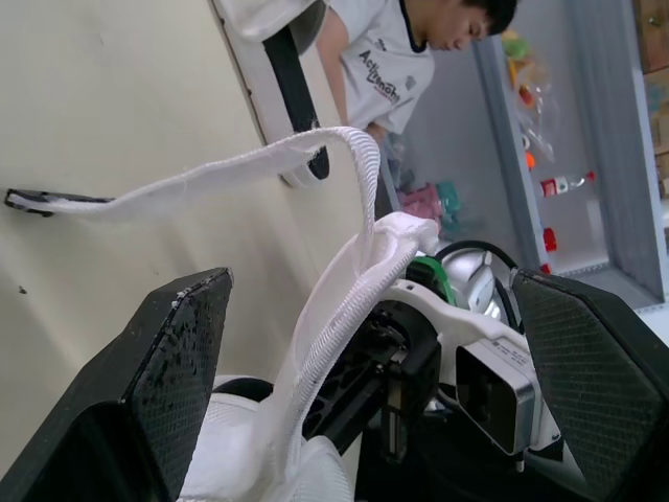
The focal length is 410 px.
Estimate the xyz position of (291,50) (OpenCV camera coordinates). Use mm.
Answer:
(-37, -169, 343)

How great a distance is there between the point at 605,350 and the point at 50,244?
0.137m

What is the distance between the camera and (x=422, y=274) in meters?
0.230

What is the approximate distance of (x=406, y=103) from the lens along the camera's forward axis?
1.201 meters

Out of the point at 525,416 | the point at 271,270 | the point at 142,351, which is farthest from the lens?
the point at 271,270

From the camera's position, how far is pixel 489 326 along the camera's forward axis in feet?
0.623

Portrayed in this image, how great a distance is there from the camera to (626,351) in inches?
2.46

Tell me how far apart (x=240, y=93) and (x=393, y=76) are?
905 mm

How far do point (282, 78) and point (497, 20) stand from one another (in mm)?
974

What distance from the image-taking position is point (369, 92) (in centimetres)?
106.1

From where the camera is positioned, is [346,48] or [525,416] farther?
[346,48]

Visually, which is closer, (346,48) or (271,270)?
(271,270)

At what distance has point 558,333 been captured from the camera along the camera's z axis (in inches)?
3.17

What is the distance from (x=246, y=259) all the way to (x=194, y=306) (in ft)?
0.504

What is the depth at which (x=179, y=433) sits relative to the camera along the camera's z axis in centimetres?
7.0

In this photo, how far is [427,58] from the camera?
116.0 centimetres

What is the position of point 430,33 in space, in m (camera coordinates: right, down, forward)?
(0.251, -0.576, 1.074)

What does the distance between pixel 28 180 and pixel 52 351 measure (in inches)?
1.97

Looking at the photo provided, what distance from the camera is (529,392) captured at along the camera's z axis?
0.159 metres

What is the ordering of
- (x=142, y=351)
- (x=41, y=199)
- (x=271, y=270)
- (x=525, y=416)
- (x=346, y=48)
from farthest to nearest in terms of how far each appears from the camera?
1. (x=346, y=48)
2. (x=271, y=270)
3. (x=525, y=416)
4. (x=41, y=199)
5. (x=142, y=351)

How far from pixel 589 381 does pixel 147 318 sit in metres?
0.077

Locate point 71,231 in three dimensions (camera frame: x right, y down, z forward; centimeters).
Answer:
(-8.0, -0.6, 12.4)

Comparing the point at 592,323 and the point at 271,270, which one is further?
the point at 271,270
